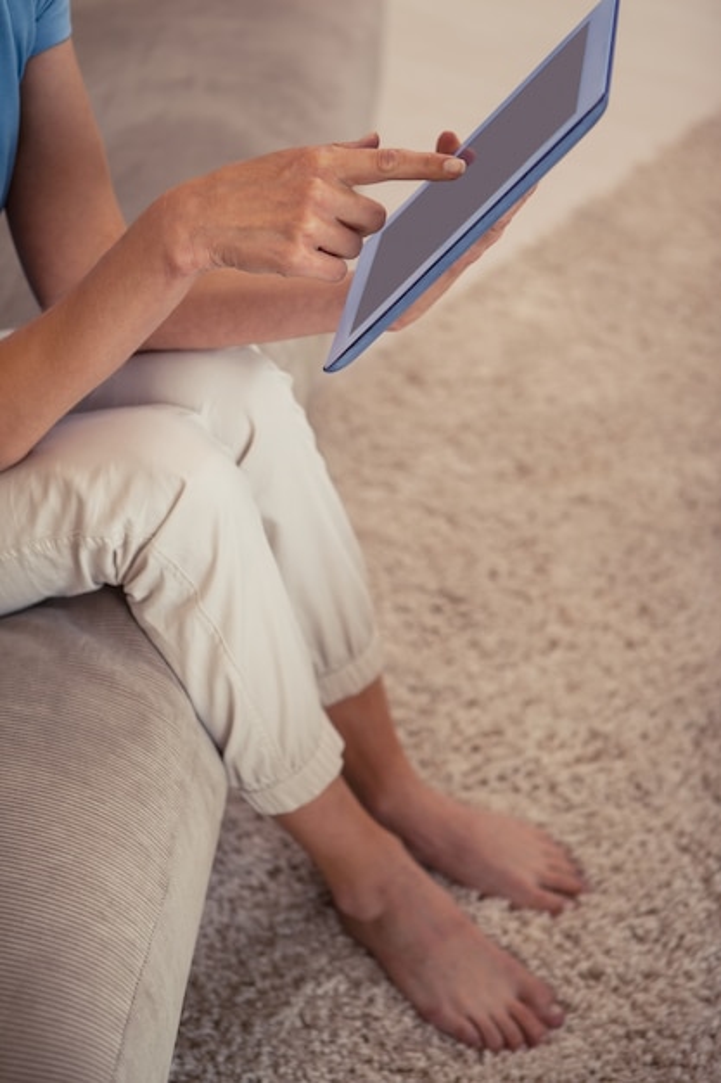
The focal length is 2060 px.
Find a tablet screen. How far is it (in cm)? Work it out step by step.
Location: (479, 175)
Edges: (355, 327), (587, 23)
Size in pixels = sqrt((587 - 355)^2 + (327 - 23)^2) = 382 px
True size: about 20.0 cm
Depth = focal length * true size / size in pixels = 2060 * 20.0 / 382 = 107.9 cm
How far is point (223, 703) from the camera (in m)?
1.196
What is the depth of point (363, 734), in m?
1.354
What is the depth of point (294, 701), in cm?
121.3
